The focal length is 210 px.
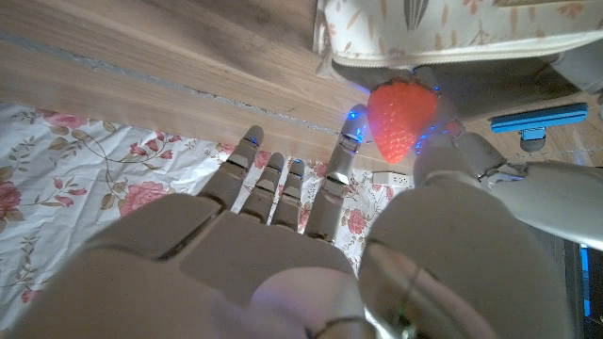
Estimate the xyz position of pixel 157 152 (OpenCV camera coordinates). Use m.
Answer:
(-0.315, -0.049, 0.450)

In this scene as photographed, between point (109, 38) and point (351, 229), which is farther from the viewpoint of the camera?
point (351, 229)

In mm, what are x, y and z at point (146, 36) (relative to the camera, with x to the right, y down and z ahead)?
(-126, -103, 167)

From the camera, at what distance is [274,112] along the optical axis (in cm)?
30.2

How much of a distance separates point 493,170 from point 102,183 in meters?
0.58

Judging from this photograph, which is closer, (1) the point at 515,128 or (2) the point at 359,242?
(1) the point at 515,128

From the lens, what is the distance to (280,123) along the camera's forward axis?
34.9 centimetres

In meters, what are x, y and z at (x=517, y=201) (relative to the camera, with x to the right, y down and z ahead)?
(0.139, 0.015, 0.138)

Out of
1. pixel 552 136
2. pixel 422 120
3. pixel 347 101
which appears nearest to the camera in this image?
pixel 422 120

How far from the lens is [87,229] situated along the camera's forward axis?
1.280 feet

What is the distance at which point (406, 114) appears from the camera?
0.13 m

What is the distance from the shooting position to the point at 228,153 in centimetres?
53.0

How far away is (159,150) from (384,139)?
1.577 ft

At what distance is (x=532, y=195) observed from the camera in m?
0.13

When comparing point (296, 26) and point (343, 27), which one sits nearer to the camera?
point (343, 27)

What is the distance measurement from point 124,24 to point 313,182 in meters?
0.53

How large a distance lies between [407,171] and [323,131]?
0.52 m

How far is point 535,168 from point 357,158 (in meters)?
0.47

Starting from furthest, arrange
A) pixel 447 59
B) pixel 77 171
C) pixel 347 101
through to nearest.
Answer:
1. pixel 77 171
2. pixel 347 101
3. pixel 447 59

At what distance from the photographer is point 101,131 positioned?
1.327ft

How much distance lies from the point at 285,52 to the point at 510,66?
0.17 metres

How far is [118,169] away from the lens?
41.6 centimetres

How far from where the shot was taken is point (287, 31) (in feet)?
0.50
